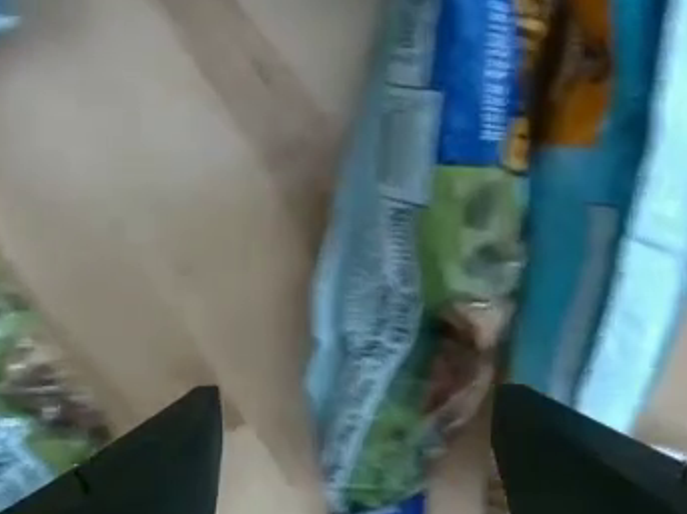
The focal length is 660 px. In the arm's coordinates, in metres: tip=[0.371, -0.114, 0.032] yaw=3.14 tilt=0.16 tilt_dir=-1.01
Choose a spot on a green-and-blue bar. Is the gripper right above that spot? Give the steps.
Green-and-blue bar: pixel (445, 253)
Where the gripper would land: (373, 384)
Gap right in the picture ~ 0.012 m
Gap up in the picture ~ 0.026 m
Picture right, in the arm's axes = (cos(yaw), sin(yaw)) = (cos(3.14), sin(3.14)) = (-1.000, 0.002)
Picture up, in the arm's axes = (-sin(yaw), cos(yaw)) = (-0.002, -1.000)
Move = gap right * picture right + gap up * picture up = 0.012 * (-1.000, 0.002) + 0.026 * (-0.002, -1.000) = (-0.012, -0.026) m
Target = tip + move = (0.371, -0.114) + (-0.012, -0.026) = (0.359, -0.140) m
Length of the move = sqrt((-0.012)**2 + (-0.026)**2) = 0.029 m
Lined up (within 0.02 m)? 0.029 >= 0.02, so no
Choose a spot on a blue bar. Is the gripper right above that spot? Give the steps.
Blue bar: pixel (615, 173)
Where the gripper would land: (373, 384)
Gap right in the picture ~ 0.039 m
Gap up in the picture ~ 0.040 m
Picture right, in the arm's axes = (cos(yaw), sin(yaw)) = (cos(3.14), sin(3.14)) = (-1.000, 0.002)
Picture up, in the arm's axes = (-sin(yaw), cos(yaw)) = (-0.002, -1.000)
Move = gap right * picture right + gap up * picture up = 0.039 * (-1.000, 0.002) + 0.040 * (-0.002, -1.000) = (-0.039, -0.040) m
Target = tip + move = (0.371, -0.114) + (-0.039, -0.040) = (0.332, -0.154) m
Length of the move = sqrt((-0.039)**2 + (-0.040)**2) = 0.056 m
Lined up (within 0.02 m)? 0.056 >= 0.02, so no
